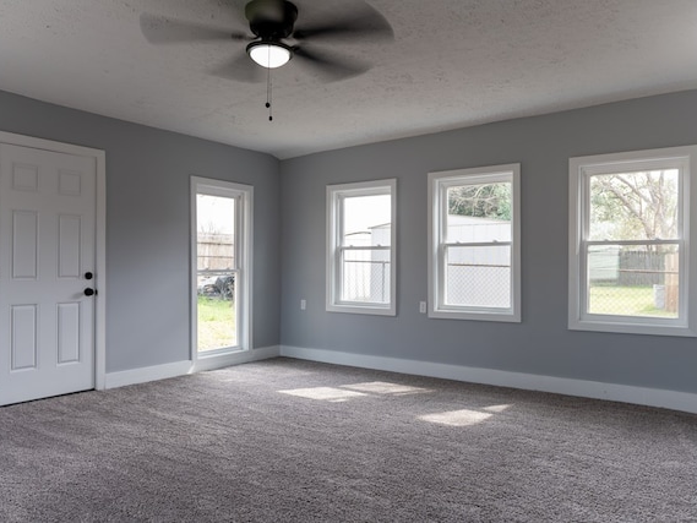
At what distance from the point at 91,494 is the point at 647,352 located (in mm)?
4115

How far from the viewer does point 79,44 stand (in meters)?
3.26

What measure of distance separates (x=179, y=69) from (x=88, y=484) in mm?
2720

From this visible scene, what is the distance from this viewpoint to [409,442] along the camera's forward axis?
3411mm

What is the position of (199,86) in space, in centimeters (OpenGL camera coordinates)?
(-116, 136, -407)

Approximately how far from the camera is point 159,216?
5.26 m

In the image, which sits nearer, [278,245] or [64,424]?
[64,424]

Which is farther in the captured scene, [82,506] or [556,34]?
[556,34]

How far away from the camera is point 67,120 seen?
4.52 m

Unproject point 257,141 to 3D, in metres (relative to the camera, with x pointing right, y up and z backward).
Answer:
(-1.01, 1.34, -5.85)

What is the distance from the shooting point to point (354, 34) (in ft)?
10.4

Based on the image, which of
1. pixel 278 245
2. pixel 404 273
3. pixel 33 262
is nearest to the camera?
pixel 33 262

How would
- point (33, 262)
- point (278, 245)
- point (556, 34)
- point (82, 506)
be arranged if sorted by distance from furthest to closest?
point (278, 245), point (33, 262), point (556, 34), point (82, 506)

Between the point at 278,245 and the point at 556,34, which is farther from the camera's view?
the point at 278,245

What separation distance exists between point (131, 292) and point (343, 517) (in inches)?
135

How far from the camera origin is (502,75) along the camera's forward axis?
12.7 feet

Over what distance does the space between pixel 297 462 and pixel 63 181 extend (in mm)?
3184

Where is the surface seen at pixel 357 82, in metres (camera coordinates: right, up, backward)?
(0.06, 1.36, -4.00)

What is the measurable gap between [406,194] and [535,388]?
2.31 m

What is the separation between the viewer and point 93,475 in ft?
9.22

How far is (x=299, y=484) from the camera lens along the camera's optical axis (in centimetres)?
274

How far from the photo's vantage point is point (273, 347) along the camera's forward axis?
653 cm

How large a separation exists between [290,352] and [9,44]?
4348 mm
